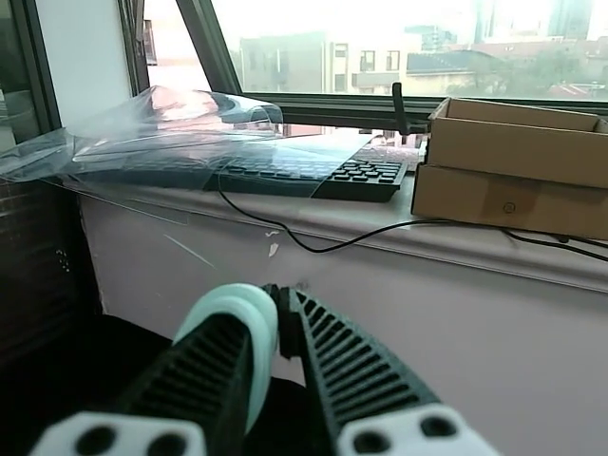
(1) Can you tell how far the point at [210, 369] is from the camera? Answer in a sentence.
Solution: The point at [210, 369] has a depth from the camera of 9.6 cm.
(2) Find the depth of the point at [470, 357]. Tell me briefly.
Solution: The point at [470, 357] is at a depth of 51.7 cm.
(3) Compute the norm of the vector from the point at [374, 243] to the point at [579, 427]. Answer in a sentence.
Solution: The direct distance between the point at [374, 243] and the point at [579, 427] works out to 30.9 cm.
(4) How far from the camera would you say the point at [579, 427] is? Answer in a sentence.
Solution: The camera sees the point at [579, 427] at a depth of 48.3 cm.
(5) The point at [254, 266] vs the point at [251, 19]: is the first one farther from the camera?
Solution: No.
